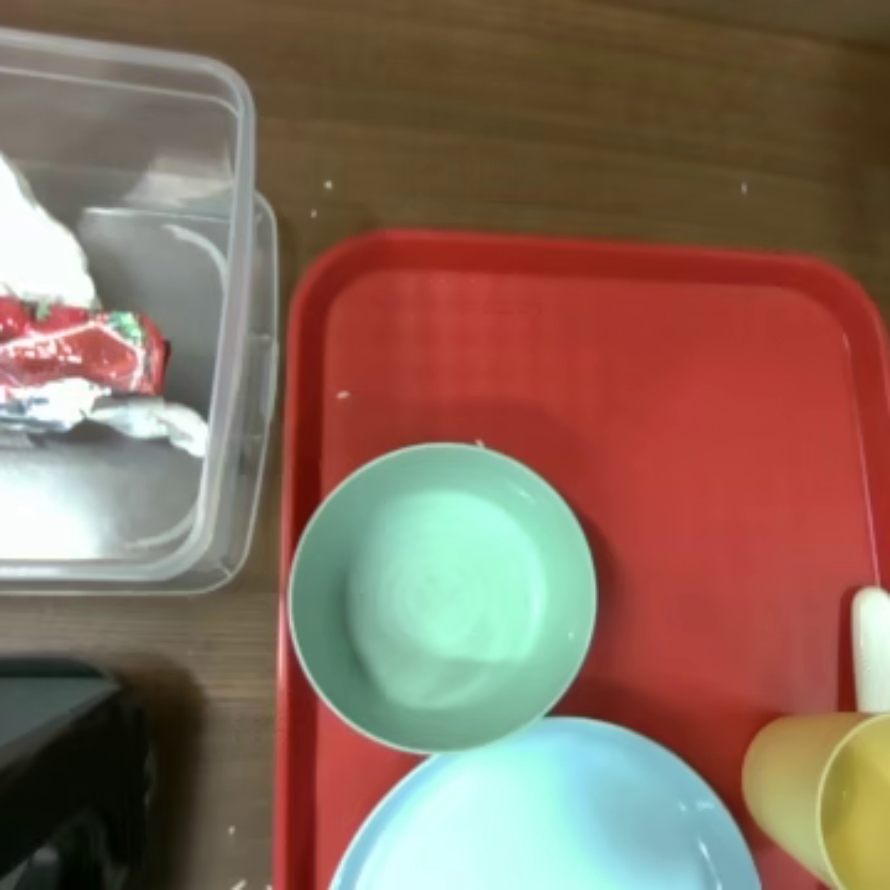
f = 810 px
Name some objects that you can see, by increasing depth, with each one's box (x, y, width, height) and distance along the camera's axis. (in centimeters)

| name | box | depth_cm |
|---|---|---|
| light blue plate | [331, 717, 430, 173] | 34.4 |
| green bowl | [287, 445, 309, 309] | 35.2 |

